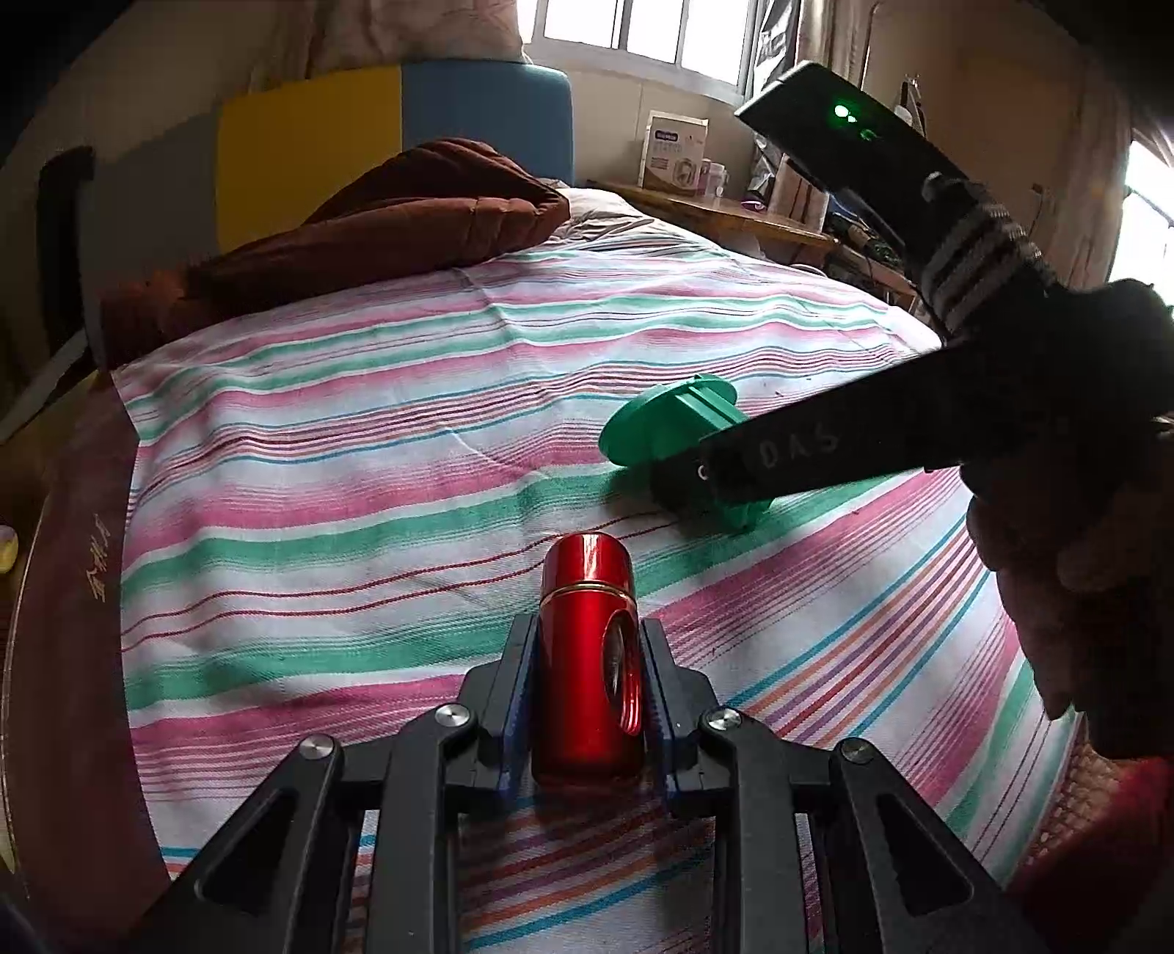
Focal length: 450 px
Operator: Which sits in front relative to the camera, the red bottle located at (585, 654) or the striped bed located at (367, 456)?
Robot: The red bottle
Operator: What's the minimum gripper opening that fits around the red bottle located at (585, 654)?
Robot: 24 millimetres
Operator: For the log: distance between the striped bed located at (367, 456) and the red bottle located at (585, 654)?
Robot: 129 millimetres
